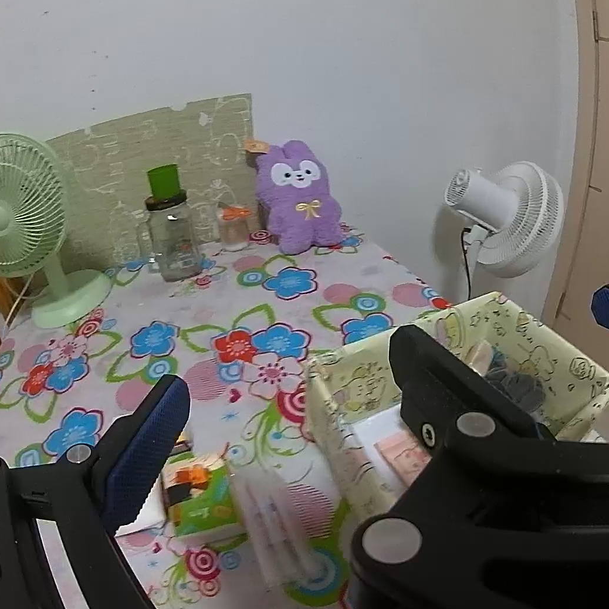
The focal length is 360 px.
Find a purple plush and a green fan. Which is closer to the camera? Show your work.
Purple plush: at (293, 189), depth ≈ 61.2 cm
Green fan: at (23, 224), depth ≈ 35.3 cm
Compare the depths: 35.3 < 61.2
Answer: green fan
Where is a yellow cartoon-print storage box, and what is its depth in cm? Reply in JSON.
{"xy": [352, 385], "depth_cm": 27.6}
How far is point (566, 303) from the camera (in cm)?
115.8
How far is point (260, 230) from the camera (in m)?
0.731
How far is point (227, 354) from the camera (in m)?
0.408
